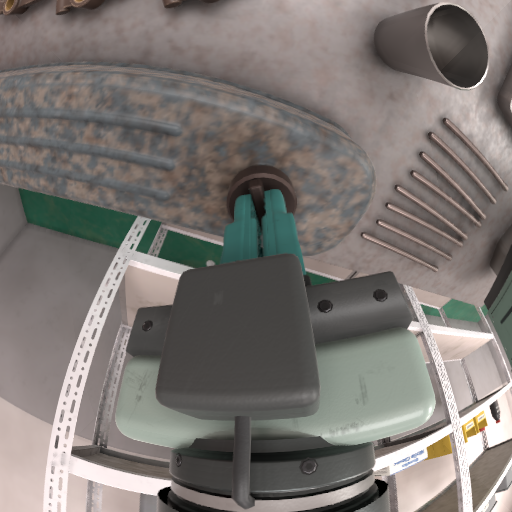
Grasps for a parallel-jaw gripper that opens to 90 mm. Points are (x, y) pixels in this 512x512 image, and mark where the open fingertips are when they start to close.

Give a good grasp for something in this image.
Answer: [[396, 258], [410, 243]]

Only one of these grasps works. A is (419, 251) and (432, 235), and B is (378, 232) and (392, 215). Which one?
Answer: A

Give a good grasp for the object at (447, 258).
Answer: [[413, 247], [426, 233]]

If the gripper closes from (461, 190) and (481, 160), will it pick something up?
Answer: No

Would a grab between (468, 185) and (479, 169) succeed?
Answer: Yes

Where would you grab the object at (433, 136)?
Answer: [[462, 180], [473, 162]]

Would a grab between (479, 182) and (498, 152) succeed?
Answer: No

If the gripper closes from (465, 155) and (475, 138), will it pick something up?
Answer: Yes

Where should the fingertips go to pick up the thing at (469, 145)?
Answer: [[475, 167], [486, 149]]

